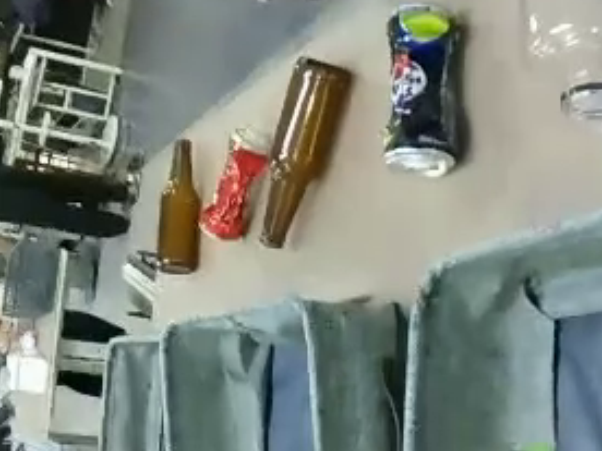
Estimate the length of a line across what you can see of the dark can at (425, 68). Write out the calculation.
True size ~ 13.2 cm
Opposite edges: (425, 5), (425, 175)
Size in the image = 175 - 5 = 170 px
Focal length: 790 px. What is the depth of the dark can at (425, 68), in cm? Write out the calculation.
Distance = focal length * true size / size in the image = 790 * 13.2 / 170 = 61.3 cm
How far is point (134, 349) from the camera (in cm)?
108.9
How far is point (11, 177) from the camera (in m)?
4.43
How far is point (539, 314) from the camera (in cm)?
46.5
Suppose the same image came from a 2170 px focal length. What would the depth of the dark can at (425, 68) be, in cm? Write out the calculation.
Distance = focal length * true size / size in the image = 2170 * 13.2 / 170 = 168.5 cm
